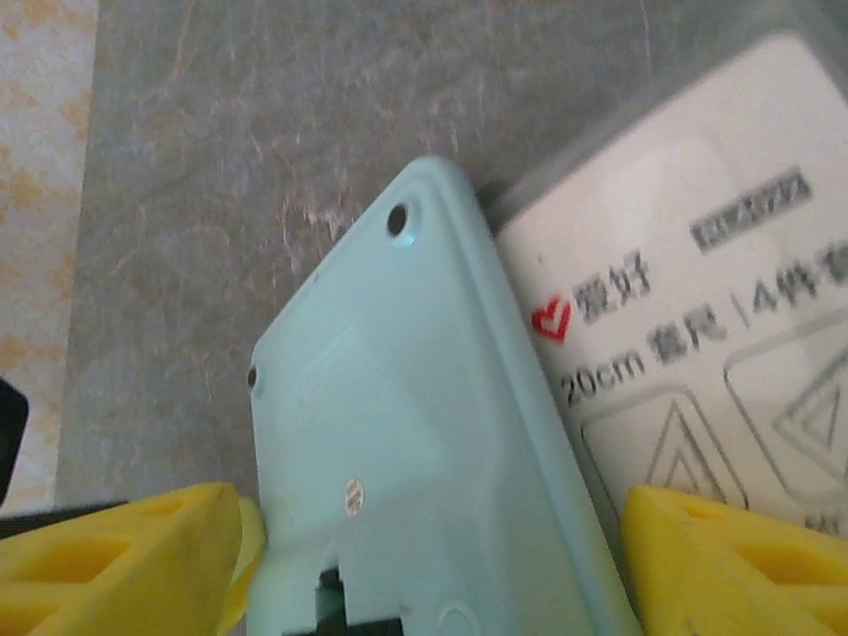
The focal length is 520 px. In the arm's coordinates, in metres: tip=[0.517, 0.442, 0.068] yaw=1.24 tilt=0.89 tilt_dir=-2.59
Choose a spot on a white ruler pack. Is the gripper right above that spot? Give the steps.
White ruler pack: at (689, 292)
Where the gripper would land: (444, 504)
Gap right in the picture ≈ 0.037 m
Gap up in the picture ≈ 0.038 m
Picture right, in the arm's axes = (cos(yaw), sin(yaw)) = (cos(1.24), sin(1.24)) = (0.325, 0.946)
Picture up, in the arm's axes = (-sin(yaw), cos(yaw)) = (-0.946, 0.325)
Move = gap right × picture right + gap up × picture up = 0.037 × (0.325, 0.946) + 0.038 × (-0.946, 0.325) = (-0.024, 0.047) m
New position = tip + move = (0.517, 0.442) + (-0.024, 0.047) = (0.493, 0.489) m
Length of the move = √((-0.024)² + 0.047²) = 0.053 m
Lined up (within 0.02 m)? 0.053 ≥ 0.02, so no
